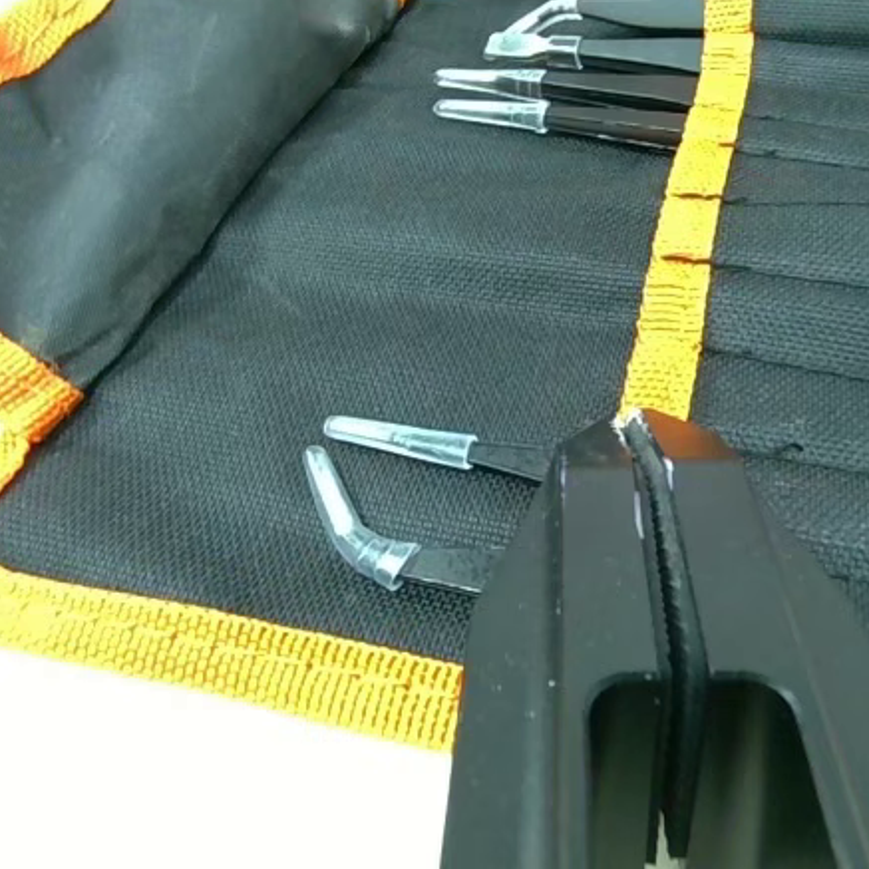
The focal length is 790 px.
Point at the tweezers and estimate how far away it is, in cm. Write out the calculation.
Location: (661, 92)
Endpoints: (436, 76), (692, 93)
Size in the image = √((692 − 436)² + (93 − 76)²) = 257 px
Physical size ≈ 5.7 cm
Distance = focal length × physical size ÷ size in the image = 790 × 5.7 ÷ 257 = 17.5 cm
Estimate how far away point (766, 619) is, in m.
0.061
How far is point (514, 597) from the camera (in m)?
0.066
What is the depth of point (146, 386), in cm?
12.7
